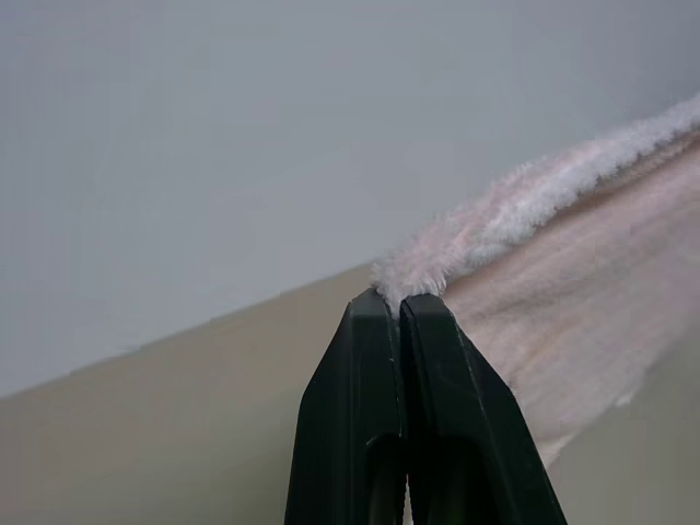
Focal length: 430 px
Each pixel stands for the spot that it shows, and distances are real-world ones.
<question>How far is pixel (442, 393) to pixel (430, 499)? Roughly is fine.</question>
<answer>approx. 16 mm</answer>
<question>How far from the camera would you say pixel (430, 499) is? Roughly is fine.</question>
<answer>approx. 64 mm</answer>
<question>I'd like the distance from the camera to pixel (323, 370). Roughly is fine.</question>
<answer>approx. 72 mm</answer>
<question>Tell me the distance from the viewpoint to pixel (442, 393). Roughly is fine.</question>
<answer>approx. 63 mm</answer>
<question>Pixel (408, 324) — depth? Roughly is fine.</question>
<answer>approx. 74 mm</answer>
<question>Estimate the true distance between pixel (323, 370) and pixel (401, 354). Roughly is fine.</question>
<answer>approx. 14 mm</answer>
